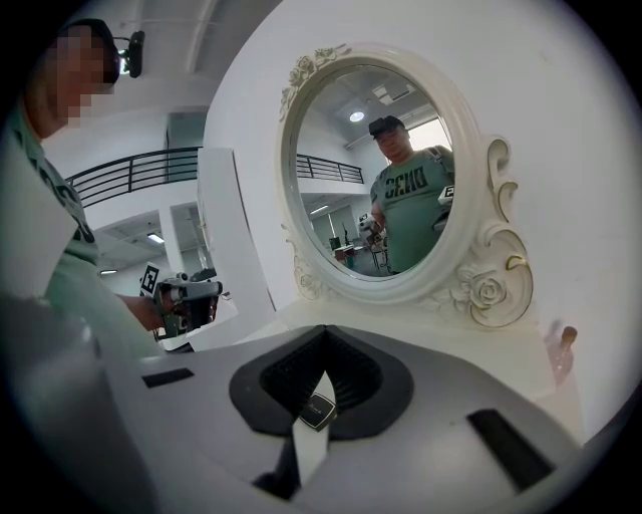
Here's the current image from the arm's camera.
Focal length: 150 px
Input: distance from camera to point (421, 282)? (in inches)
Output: I'd say 10.0 inches.
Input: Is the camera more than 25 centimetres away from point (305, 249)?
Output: Yes.
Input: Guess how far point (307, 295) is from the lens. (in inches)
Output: Its depth is about 22.4 inches.
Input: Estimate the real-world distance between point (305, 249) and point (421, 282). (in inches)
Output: roughly 13.6 inches
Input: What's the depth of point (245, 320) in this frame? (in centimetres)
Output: Depth: 89.8 centimetres.
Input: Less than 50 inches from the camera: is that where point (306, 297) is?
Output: Yes.
